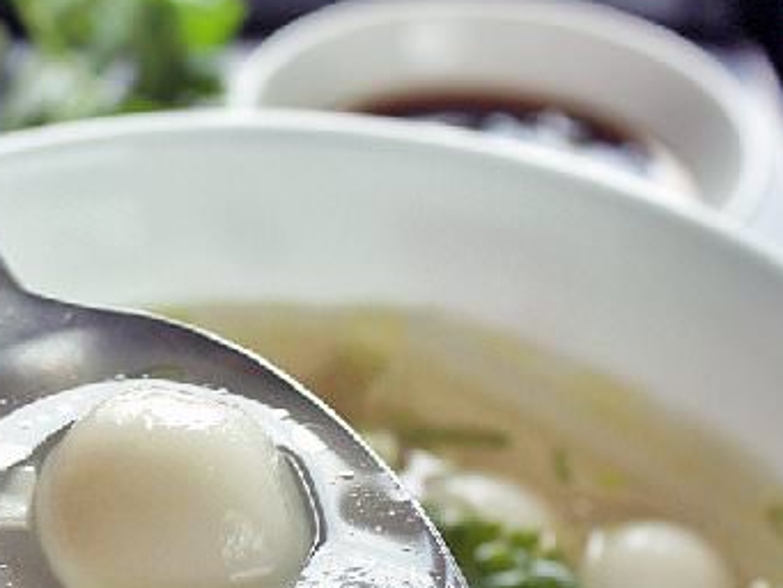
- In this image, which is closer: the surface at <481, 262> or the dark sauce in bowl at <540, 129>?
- The surface at <481, 262>.
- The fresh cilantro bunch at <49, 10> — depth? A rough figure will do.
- Approximately 440 mm.
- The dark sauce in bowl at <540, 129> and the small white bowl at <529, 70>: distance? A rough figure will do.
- Approximately 10 mm.
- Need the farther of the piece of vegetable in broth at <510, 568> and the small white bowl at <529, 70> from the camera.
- The small white bowl.
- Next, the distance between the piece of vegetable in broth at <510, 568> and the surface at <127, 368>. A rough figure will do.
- Approximately 58 mm.
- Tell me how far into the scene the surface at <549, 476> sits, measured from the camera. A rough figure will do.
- Approximately 348 mm.
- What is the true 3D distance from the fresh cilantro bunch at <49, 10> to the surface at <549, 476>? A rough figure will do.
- Approximately 138 mm.
